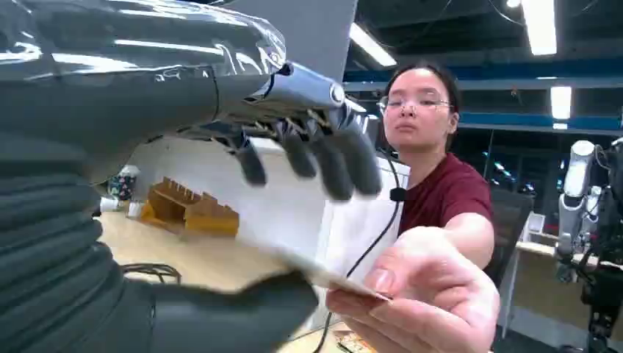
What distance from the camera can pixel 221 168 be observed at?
84.0 cm

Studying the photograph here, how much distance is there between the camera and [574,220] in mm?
1607

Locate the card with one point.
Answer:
[293,258]

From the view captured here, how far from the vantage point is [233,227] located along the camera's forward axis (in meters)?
0.822

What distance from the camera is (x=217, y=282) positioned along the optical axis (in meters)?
0.532
